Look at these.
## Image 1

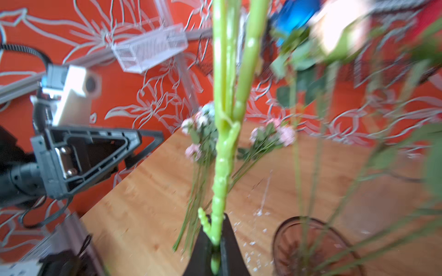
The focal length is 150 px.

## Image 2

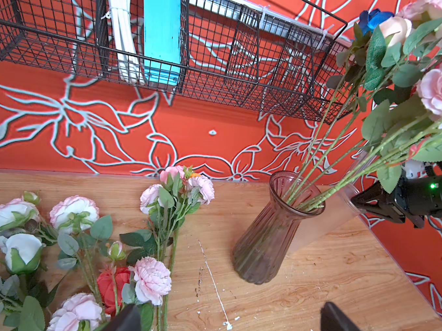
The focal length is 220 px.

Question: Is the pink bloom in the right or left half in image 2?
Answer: left

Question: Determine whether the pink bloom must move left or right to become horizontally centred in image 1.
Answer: left

